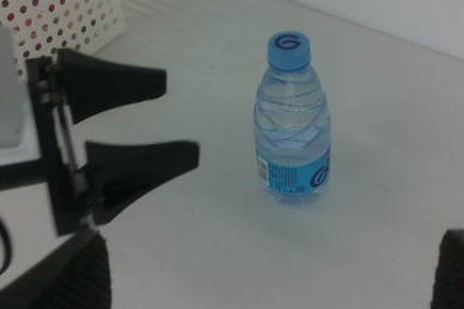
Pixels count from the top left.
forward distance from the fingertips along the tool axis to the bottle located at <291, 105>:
0.305m
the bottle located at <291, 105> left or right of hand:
right
